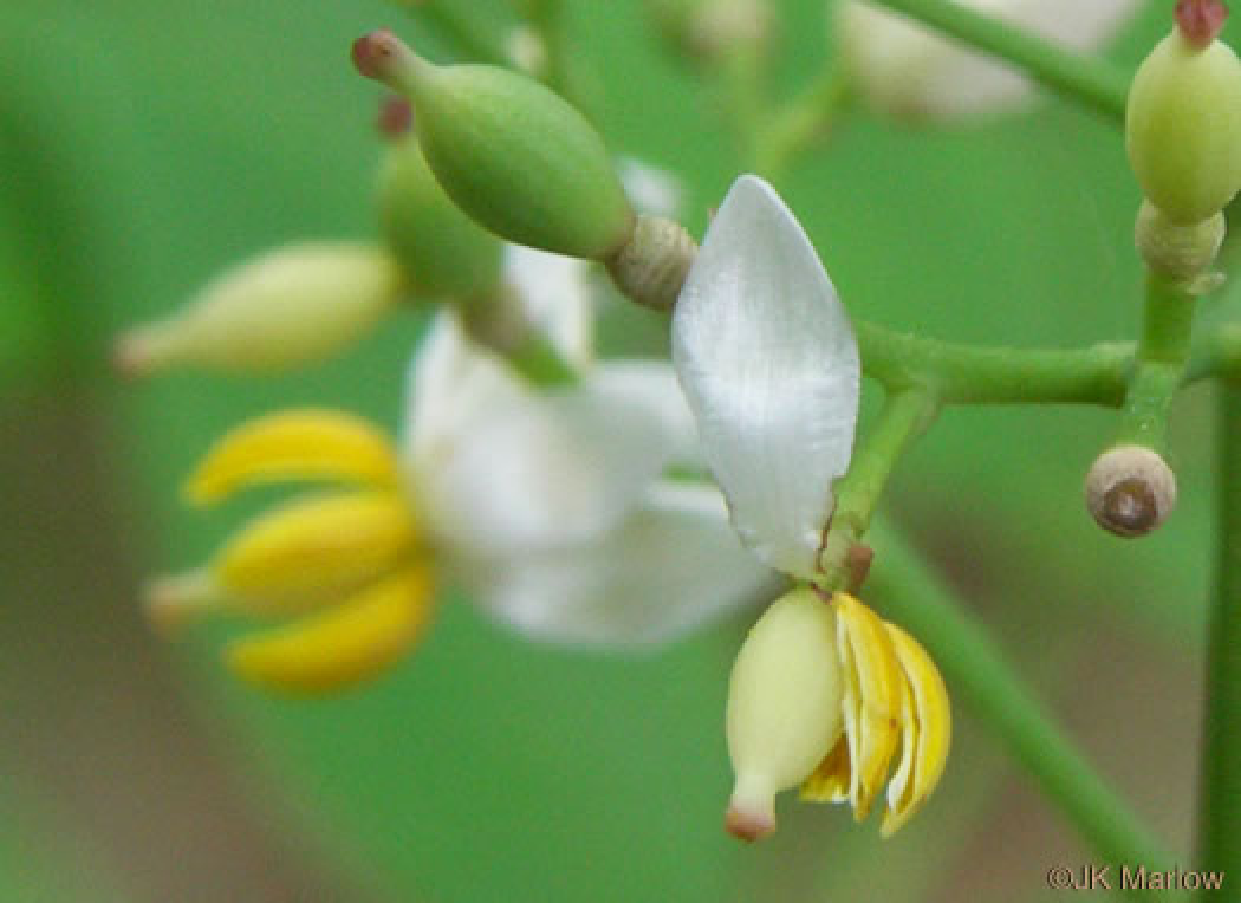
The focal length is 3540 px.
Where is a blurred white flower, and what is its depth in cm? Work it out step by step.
Location: (466, 516)
Edge pixels: (154, 582), (712, 488)
Apparent size = sqrt((712 - 154)^2 + (582 - 488)^2) = 566 px
Real size: about 1.1 cm
Distance = focal length * real size / apparent size = 3540 * 1.1 / 566 = 6.9 cm
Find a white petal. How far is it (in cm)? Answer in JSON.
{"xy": [767, 374], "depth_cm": 5.4}
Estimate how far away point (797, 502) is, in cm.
5.4
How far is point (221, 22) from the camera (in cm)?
9.1
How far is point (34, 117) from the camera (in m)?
0.093
